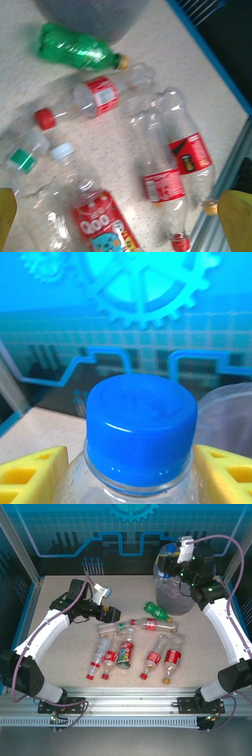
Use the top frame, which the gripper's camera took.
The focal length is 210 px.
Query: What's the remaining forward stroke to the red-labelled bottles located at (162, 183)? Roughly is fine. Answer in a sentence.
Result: The axial distance from the jaws to the red-labelled bottles located at (162, 183) is 185 mm.
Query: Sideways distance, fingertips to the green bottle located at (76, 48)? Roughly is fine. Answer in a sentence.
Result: The side offset from the fingertips to the green bottle located at (76, 48) works out to 66 mm to the left.
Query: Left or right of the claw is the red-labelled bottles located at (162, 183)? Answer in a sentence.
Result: Measured against the claw, the red-labelled bottles located at (162, 183) lie right.
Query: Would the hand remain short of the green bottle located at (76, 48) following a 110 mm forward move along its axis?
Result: Yep.
